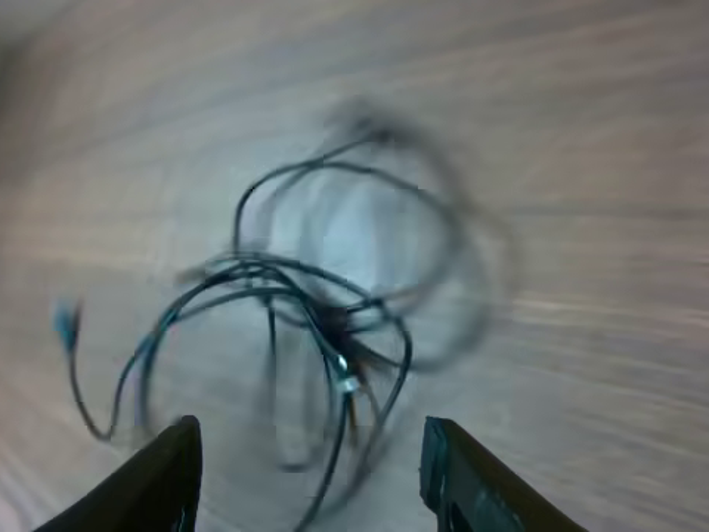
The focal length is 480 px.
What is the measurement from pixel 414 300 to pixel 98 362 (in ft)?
1.006

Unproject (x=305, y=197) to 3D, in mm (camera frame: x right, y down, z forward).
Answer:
(-34, -46, 322)

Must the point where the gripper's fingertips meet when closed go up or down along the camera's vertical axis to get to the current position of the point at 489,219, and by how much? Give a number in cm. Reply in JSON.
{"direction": "up", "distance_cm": 5.8}

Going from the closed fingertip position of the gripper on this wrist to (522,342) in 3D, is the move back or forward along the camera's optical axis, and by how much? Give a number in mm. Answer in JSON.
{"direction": "forward", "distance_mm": 132}

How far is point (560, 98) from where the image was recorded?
0.246m

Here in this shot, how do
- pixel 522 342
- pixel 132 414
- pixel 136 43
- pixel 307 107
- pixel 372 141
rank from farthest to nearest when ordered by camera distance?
pixel 136 43 > pixel 132 414 > pixel 307 107 > pixel 372 141 > pixel 522 342

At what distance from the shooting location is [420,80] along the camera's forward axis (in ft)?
0.966

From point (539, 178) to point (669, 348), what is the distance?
0.094m

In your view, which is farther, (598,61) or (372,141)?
(372,141)

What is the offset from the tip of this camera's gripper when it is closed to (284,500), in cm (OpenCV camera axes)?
(-3.3, 10.1, 17.9)

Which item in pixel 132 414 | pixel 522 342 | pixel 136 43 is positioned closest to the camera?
pixel 522 342

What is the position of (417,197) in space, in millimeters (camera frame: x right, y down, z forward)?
(35, -39, 276)

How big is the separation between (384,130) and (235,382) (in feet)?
0.622

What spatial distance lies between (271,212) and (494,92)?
162mm

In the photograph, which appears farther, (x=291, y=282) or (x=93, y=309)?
(x=93, y=309)

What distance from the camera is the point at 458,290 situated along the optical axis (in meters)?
0.249

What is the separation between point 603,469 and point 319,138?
9.70 inches

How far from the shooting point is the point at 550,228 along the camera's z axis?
233mm

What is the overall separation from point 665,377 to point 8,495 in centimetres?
55.2

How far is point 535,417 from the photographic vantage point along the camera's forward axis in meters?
0.216

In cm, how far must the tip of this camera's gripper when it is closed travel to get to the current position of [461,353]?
15.7

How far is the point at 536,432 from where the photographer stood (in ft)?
0.704

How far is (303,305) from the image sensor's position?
11.85 inches

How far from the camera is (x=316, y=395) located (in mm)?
279

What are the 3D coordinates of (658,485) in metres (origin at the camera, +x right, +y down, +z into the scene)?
(0.114, 0.083, 0.189)

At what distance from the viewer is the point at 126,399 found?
14.73 inches

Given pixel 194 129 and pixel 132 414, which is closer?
pixel 132 414
